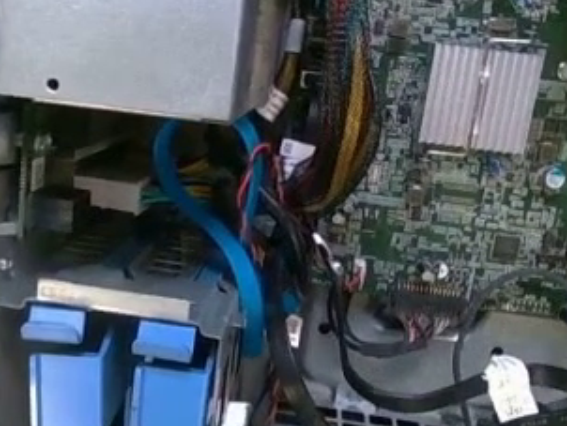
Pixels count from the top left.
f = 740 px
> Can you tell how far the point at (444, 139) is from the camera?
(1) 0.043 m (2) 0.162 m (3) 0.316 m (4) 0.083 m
(3) 0.316 m
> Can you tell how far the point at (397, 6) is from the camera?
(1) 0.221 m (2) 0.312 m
(2) 0.312 m
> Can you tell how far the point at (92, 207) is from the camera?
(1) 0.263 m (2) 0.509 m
(1) 0.263 m
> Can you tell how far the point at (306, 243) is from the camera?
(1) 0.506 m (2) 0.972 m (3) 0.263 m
(3) 0.263 m
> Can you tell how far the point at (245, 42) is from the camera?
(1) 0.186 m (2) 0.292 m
(1) 0.186 m
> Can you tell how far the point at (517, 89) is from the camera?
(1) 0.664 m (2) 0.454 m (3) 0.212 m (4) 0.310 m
(4) 0.310 m
